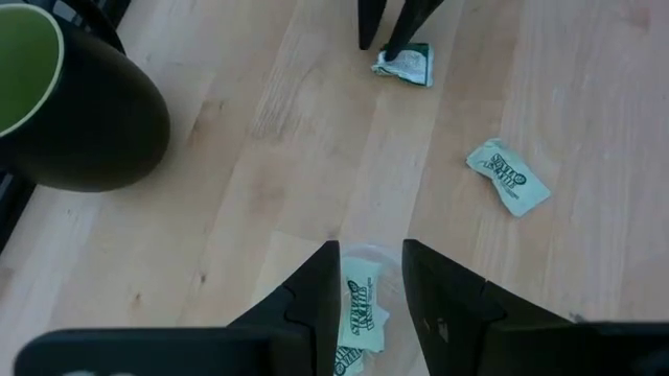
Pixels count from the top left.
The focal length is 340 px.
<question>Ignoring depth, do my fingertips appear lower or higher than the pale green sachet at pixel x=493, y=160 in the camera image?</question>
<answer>Lower</answer>
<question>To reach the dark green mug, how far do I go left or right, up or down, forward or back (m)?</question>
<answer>Left 0.152 m; up 0.031 m; forward 0.094 m</answer>
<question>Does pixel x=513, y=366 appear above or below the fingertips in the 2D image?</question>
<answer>Below</answer>
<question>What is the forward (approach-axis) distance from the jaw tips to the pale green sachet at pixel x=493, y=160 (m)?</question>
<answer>~0.141 m</answer>
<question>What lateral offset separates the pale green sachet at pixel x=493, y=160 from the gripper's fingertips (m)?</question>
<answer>Right 0.103 m</answer>
